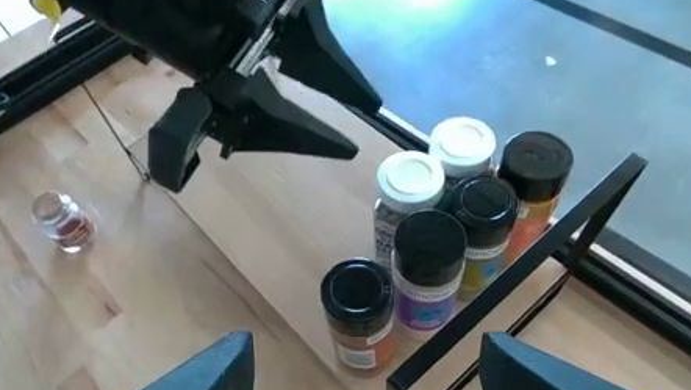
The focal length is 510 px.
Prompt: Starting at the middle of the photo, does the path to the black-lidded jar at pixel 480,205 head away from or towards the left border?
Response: away from

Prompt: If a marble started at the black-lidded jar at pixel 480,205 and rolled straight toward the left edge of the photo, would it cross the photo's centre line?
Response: yes

